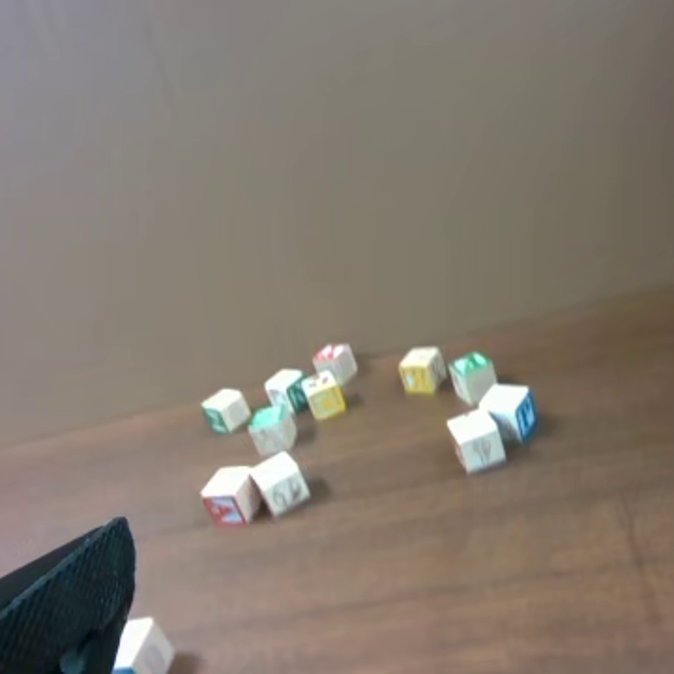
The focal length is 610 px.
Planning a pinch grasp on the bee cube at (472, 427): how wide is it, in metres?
~0.033 metres.
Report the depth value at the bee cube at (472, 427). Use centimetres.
~43.2 centimetres.
